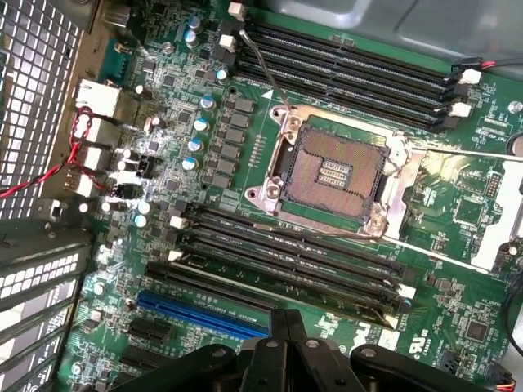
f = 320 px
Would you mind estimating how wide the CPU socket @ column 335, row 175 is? 57mm
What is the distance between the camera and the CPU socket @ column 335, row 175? 212mm
